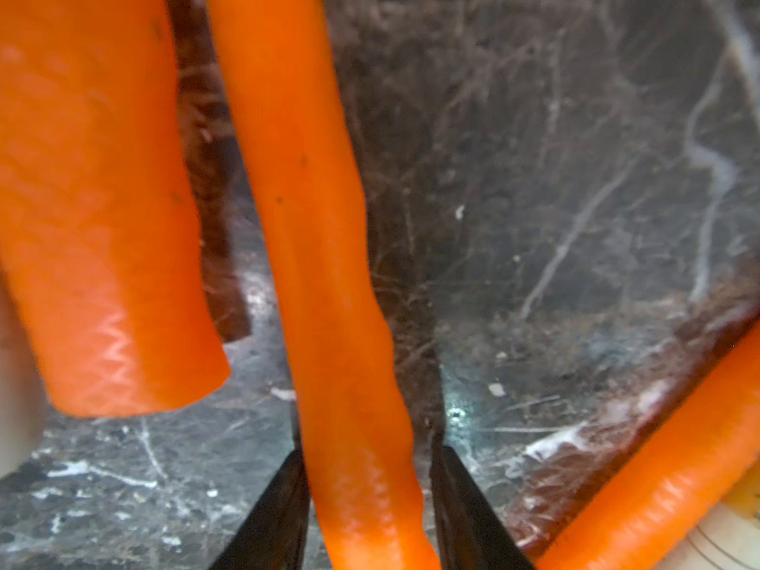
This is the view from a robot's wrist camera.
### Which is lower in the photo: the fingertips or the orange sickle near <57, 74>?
the fingertips

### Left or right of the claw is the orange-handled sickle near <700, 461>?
right

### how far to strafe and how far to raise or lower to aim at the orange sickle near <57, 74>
left: 2 inches, up: 4 inches

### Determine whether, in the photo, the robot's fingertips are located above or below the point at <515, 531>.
above

